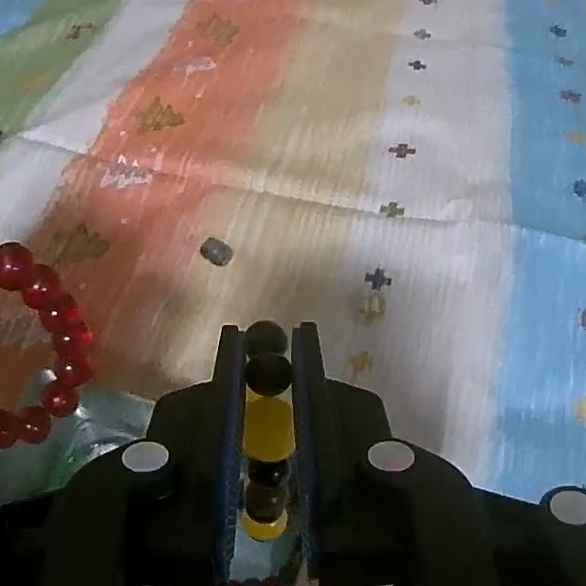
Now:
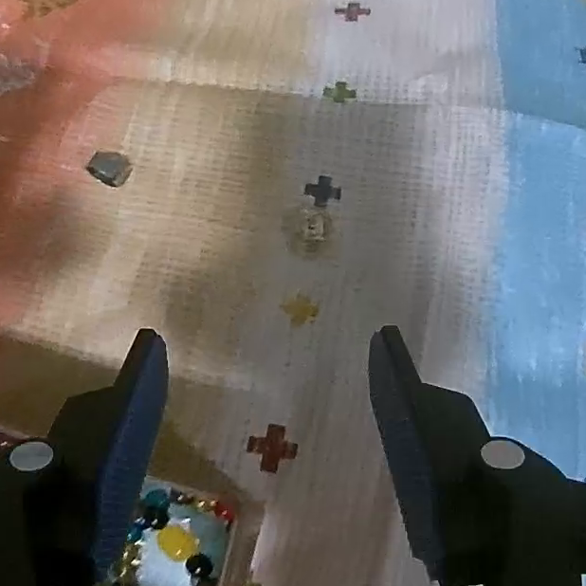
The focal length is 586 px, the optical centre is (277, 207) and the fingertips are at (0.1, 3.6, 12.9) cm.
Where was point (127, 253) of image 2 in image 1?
[228, 316]
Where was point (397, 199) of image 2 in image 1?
[432, 288]
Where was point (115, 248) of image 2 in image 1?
[219, 312]
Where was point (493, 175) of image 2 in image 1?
[503, 273]
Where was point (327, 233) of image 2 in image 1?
[381, 309]
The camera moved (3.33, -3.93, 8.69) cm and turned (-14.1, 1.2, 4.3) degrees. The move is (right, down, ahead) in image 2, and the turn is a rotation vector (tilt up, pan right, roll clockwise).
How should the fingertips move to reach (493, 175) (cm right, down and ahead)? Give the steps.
Same point in image 1: (503, 273)
Lens distortion: too large to triangulate
Depth by eye ~ 25.8 cm
Right of the camera ~ 10.0 cm
Down from the camera ~ -1.5 cm
From the fingertips = (right, down, depth) - fingertips = (10.0, -1.5, 25.8) - (0.1, 3.6, 12.9) = (9.9, -5.1, 12.9) cm
Would the fingertips close on that exact spot? no
